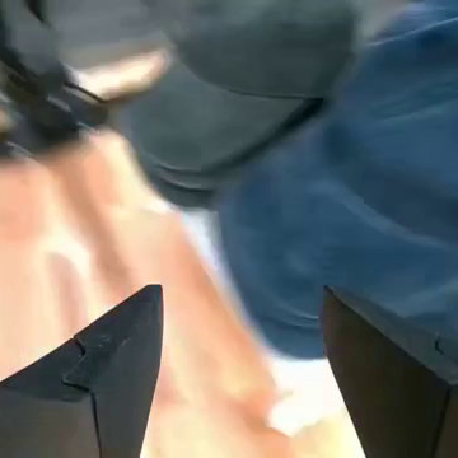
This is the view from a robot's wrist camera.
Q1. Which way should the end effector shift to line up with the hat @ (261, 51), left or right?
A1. Right

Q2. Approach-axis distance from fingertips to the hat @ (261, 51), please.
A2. 26.2 cm

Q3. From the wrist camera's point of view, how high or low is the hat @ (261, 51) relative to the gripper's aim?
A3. Up 7.3 cm

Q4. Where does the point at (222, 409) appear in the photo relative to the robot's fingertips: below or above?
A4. Below

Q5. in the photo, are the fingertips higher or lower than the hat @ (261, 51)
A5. Lower

